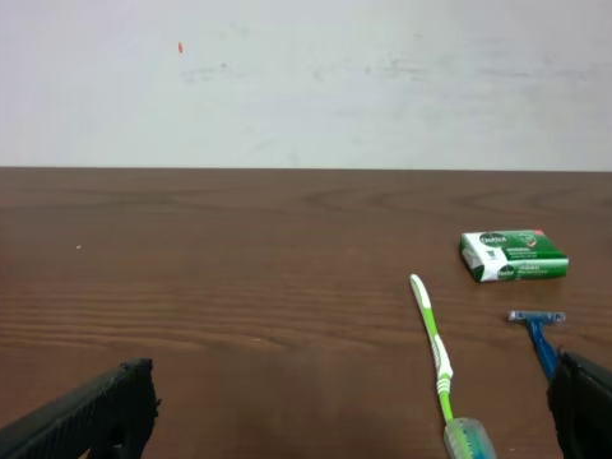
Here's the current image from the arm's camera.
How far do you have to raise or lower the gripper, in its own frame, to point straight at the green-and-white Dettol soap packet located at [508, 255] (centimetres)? 11.7cm down
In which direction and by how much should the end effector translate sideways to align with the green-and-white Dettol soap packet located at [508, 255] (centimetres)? 15.1cm right
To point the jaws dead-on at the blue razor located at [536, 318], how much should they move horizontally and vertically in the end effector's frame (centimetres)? 15.7cm right, 14.1cm down
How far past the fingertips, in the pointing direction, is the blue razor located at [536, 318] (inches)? 7.9in
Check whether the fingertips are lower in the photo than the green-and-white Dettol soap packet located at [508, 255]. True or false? true
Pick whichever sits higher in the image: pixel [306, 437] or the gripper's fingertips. the gripper's fingertips
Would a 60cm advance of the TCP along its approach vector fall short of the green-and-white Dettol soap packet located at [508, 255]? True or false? false
